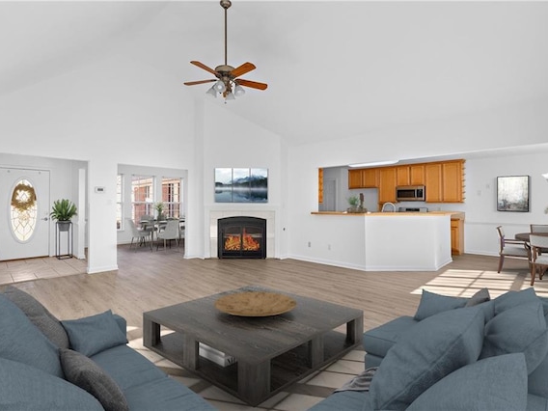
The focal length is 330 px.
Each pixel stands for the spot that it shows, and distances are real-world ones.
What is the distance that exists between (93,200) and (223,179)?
8.96 feet

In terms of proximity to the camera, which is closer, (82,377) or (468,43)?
(82,377)

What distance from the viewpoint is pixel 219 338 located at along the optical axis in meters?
2.23

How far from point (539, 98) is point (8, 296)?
19.7 feet

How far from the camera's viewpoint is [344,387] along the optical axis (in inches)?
64.6

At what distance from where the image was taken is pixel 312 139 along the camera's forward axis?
7079 mm

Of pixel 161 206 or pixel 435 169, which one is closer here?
pixel 435 169

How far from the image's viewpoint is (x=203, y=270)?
20.2 ft

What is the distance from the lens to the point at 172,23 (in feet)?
16.3

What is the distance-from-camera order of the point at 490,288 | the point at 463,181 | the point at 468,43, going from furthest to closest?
1. the point at 463,181
2. the point at 490,288
3. the point at 468,43

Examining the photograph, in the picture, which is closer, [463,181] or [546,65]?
[546,65]

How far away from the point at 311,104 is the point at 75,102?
4.19 m

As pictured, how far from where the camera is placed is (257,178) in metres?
7.61

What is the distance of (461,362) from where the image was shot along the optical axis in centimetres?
119

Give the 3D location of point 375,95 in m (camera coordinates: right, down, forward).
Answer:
(1.59, -1.71, 5.22)

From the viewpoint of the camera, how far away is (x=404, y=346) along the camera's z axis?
1.34 metres

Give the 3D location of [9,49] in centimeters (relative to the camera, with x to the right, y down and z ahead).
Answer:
(-253, -149, 308)

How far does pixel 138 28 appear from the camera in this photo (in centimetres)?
489

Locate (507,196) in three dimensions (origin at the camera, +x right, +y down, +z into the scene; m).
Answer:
(5.35, -0.21, 7.71)

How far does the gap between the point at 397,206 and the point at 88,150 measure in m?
7.46

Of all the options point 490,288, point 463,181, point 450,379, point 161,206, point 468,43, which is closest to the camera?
point 450,379

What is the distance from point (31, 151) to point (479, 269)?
814 cm

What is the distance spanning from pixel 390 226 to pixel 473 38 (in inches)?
131
